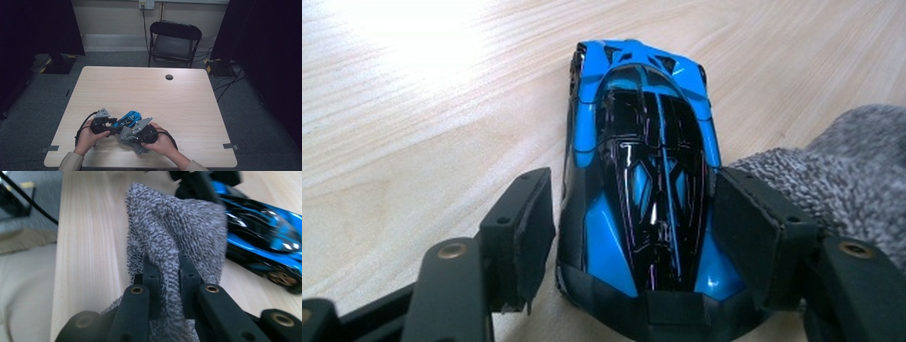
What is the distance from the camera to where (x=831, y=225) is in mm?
84

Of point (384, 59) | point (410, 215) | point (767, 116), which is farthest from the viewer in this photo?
point (767, 116)

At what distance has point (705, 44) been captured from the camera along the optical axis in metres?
0.218

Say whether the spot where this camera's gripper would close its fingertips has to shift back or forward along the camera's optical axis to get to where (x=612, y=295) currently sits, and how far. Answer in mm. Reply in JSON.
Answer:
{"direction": "back", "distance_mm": 26}

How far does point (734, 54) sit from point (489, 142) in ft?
0.582

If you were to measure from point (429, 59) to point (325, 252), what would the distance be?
4.03 inches

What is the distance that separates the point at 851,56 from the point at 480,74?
0.285 meters

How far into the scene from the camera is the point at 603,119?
0.115m

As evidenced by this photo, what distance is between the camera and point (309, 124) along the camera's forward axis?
0.418 ft

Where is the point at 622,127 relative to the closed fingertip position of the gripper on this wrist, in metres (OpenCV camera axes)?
(-0.003, -0.024, 0.004)

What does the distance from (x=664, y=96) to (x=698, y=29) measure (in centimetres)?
13.6

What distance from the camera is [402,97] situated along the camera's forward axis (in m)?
0.143

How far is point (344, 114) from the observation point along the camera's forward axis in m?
0.133

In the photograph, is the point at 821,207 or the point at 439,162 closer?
the point at 821,207

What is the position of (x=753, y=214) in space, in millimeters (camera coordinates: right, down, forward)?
(35, 10, 73)

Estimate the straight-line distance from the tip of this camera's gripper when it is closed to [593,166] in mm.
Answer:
18

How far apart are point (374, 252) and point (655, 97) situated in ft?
0.389

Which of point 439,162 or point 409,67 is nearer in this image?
point 439,162

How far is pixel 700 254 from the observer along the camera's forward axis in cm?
8.7

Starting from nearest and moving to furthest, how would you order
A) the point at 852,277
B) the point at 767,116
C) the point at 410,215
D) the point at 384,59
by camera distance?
1. the point at 852,277
2. the point at 410,215
3. the point at 384,59
4. the point at 767,116

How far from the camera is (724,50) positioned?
21.8 centimetres

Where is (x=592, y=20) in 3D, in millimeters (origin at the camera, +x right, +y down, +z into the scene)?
(-8, -101, 206)

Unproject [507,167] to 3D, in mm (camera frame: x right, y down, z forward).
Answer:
(-42, -2, 135)

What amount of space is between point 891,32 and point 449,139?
0.390m

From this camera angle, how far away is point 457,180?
0.127 metres

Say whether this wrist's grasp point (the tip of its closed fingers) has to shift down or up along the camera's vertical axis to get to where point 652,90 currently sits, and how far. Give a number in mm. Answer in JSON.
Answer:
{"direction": "up", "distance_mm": 41}

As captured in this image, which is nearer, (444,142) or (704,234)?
(704,234)
